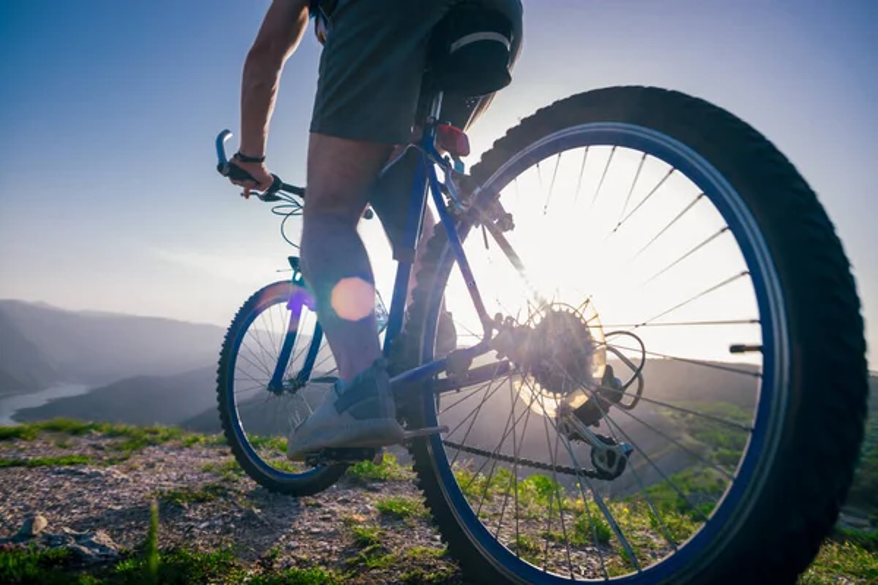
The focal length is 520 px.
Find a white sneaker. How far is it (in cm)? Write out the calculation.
Location: (351, 417)
Edge pixels: (287, 452), (391, 395)
Apparent size = √((391 − 287)² + (452 − 395)²) = 119 px
Real size ≈ 21.8 cm
Depth = focal length × real size / apparent size = 520 × 21.8 / 119 = 95.3 cm
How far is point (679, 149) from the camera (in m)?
0.771
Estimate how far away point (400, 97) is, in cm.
96.5
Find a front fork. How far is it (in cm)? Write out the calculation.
Location: (291, 331)
Edge pixels: (293, 386), (297, 258)
Apparent size = √((297 − 293)² + (386 − 258)²) = 128 px
Real size ≈ 40.8 cm
Depth = focal length × real size / apparent size = 520 × 40.8 / 128 = 165.8 cm
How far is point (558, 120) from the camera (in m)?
0.946
